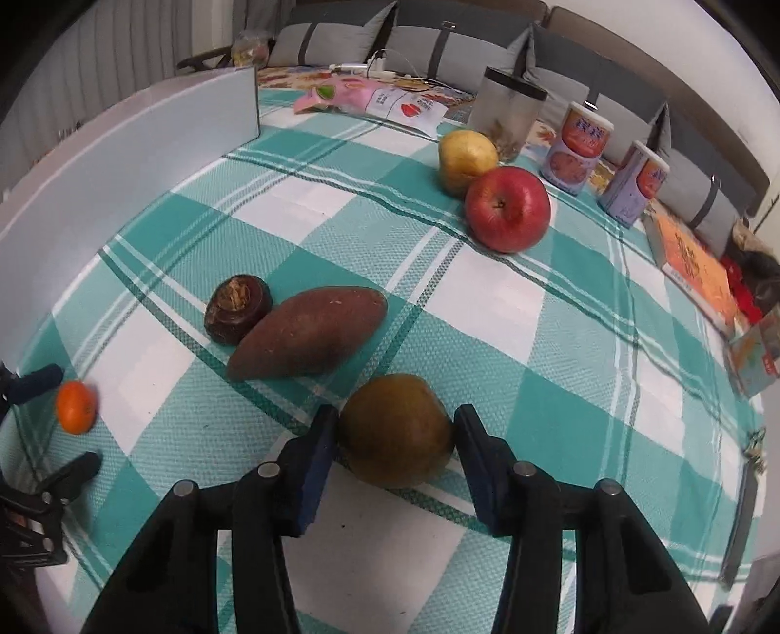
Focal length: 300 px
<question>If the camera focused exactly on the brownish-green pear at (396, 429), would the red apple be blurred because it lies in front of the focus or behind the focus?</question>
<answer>Behind the focus</answer>
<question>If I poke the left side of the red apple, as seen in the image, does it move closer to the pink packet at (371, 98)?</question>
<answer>No</answer>
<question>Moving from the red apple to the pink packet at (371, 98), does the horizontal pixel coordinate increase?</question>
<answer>No</answer>
